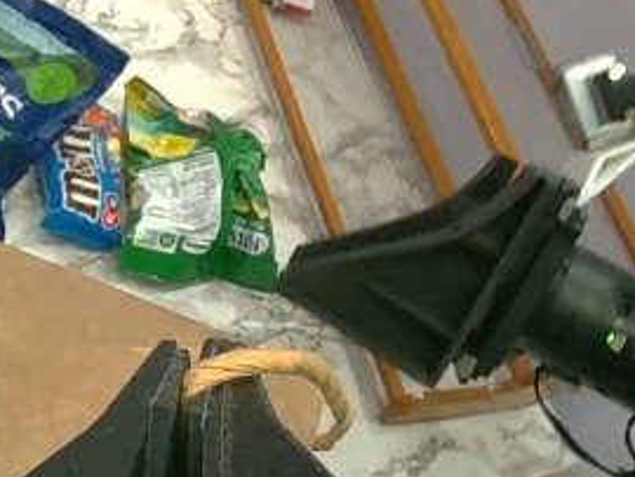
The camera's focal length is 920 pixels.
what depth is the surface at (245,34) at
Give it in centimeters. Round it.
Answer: 82 cm
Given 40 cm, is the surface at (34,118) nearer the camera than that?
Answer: No
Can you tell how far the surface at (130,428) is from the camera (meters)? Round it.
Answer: 0.10 m
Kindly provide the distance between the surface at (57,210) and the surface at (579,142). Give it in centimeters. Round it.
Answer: 30 cm
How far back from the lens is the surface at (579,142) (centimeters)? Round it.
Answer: 41 cm
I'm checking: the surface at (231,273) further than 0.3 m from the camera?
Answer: Yes
